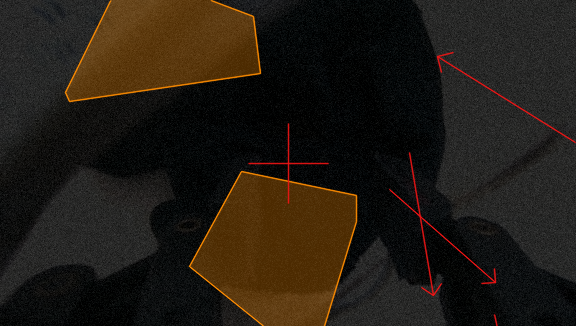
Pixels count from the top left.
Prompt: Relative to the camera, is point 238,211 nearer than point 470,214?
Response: yep

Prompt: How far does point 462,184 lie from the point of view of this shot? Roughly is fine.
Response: about 16 cm

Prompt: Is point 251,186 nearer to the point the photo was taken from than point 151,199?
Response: yep

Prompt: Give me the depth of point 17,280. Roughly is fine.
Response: about 11 cm

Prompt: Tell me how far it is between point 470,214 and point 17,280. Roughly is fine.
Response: about 21 cm

